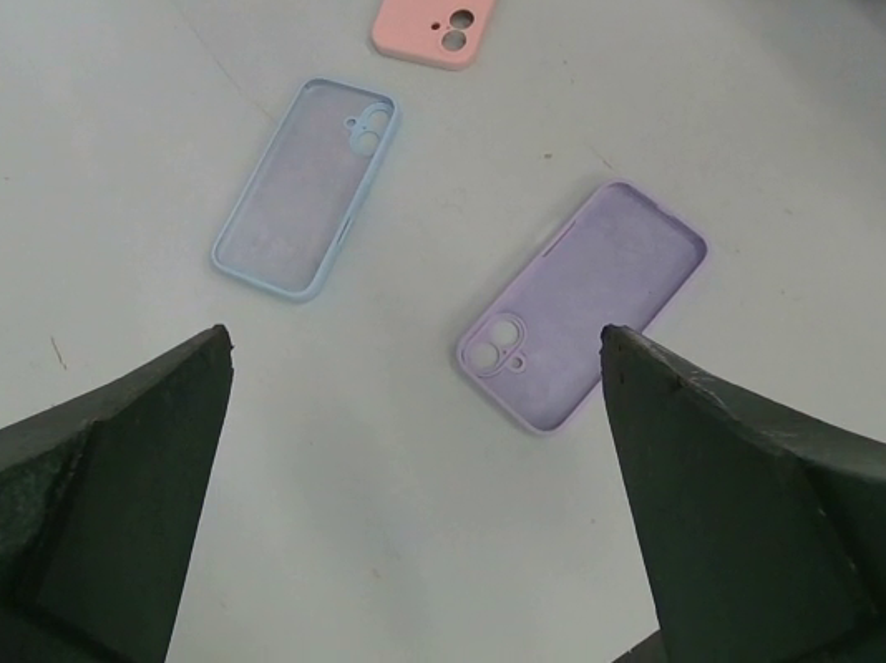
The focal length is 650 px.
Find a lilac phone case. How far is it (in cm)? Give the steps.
Location: (624, 256)
Endpoints: (496, 400), (663, 211)
Size in the image = sqrt((663 - 496)**2 + (400 - 211)**2) = 252 px
True size ~ 15.1 cm
Distance = focal length * true size / size in the image = 650 * 15.1 / 252 = 38.9 cm
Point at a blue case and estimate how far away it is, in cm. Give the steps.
Location: (281, 239)
Endpoints: (258, 285), (354, 87)
Size in the image = sqrt((354 - 258)**2 + (285 - 87)**2) = 220 px
True size ~ 15.1 cm
Distance = focal length * true size / size in the image = 650 * 15.1 / 220 = 44.6 cm
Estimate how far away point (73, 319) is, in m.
0.419
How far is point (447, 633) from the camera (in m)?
0.329
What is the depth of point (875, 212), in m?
0.369
